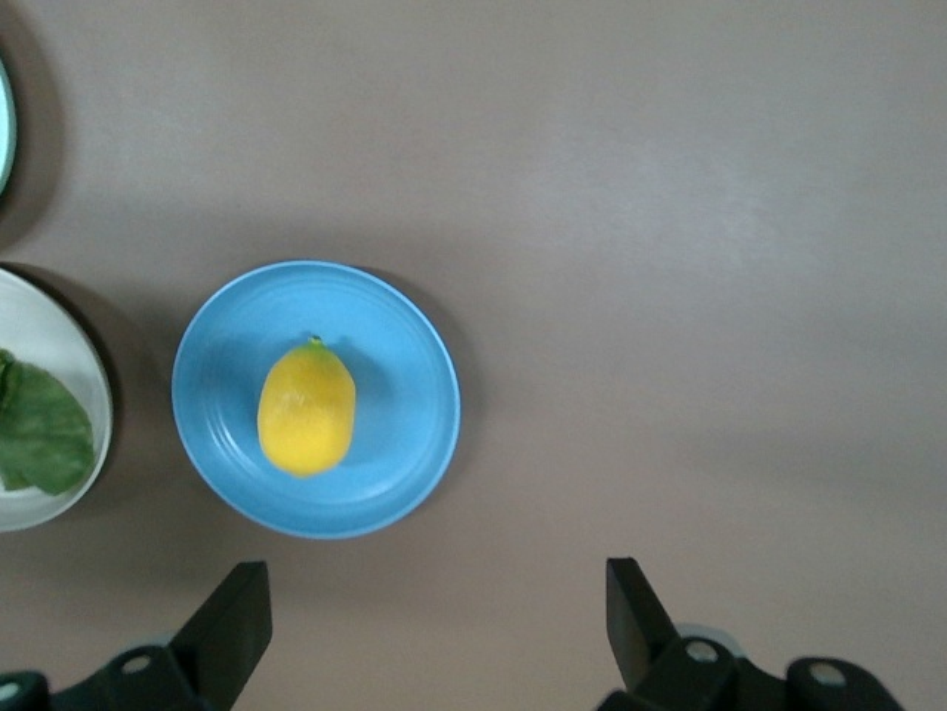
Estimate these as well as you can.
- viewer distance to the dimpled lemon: 35.3 cm
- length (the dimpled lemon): 8.5 cm
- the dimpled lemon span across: 5.9 cm
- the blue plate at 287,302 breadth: 19.8 cm
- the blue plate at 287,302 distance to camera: 39.2 cm
